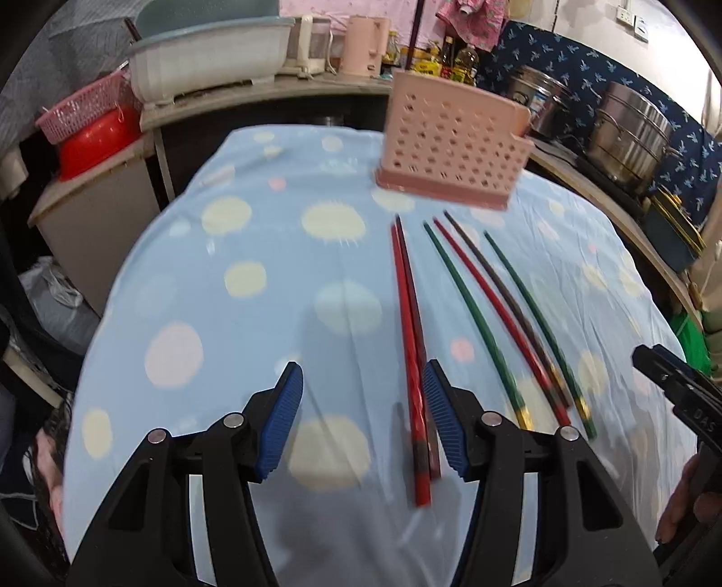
- Say which is more distant from the camera: point (x=299, y=267) or the pink perforated utensil holder at pixel (x=452, y=146).
- the pink perforated utensil holder at pixel (x=452, y=146)
- Say which is more distant from the camera: the blue dotted cloth at pixel (x=234, y=279) or point (x=321, y=370).
- the blue dotted cloth at pixel (x=234, y=279)
- how far away is point (x=456, y=363) from the camera in this shot
- approx. 18.1 cm
- Let me know whether point (x=194, y=326) is farther from the camera than 9 cm. Answer yes or no.
- yes
